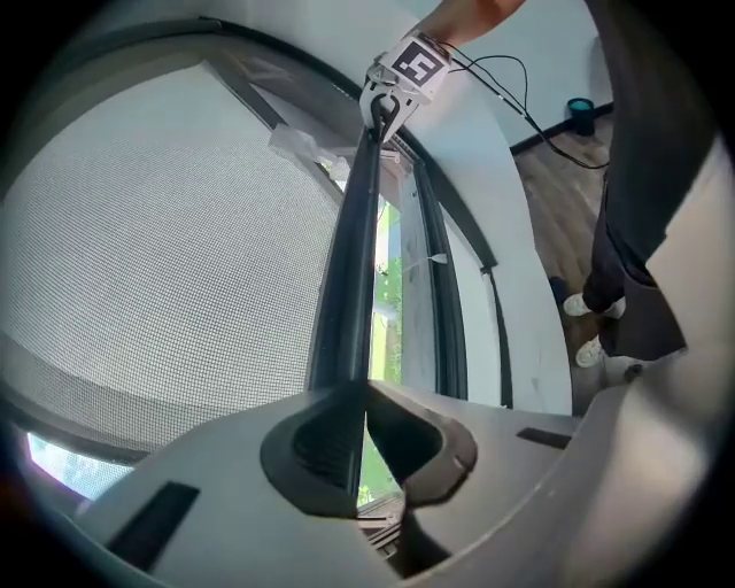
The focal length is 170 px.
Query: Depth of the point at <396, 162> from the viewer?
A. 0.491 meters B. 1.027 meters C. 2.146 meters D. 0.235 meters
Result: A. 0.491 meters
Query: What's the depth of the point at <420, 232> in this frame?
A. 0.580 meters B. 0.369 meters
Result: B. 0.369 meters
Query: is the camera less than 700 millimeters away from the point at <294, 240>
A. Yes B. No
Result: A. Yes
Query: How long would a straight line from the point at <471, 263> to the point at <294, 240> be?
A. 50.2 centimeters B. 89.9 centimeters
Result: B. 89.9 centimeters
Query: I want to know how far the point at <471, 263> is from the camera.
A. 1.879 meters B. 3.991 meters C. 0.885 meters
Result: C. 0.885 meters
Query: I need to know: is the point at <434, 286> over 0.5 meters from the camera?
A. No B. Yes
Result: A. No
